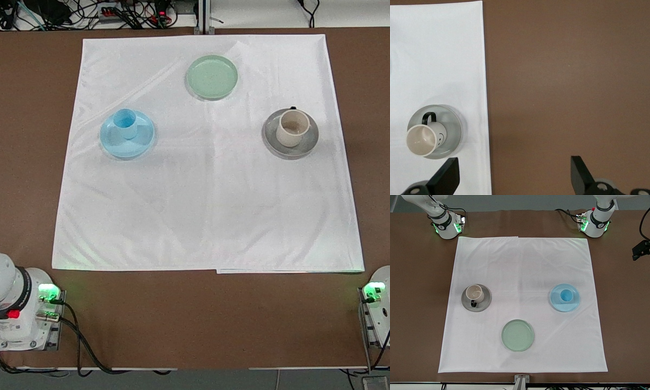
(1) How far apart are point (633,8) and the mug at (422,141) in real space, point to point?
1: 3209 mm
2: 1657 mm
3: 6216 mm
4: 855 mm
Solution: 4
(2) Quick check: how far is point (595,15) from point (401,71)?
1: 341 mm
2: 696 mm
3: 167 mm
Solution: 2
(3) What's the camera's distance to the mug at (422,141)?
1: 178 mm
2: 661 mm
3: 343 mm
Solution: 2
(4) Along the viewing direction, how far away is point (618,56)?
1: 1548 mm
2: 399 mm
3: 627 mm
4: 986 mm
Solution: 3
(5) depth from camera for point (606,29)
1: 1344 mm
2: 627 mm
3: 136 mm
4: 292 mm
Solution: 2
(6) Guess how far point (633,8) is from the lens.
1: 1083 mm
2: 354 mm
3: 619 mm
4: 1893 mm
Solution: 3
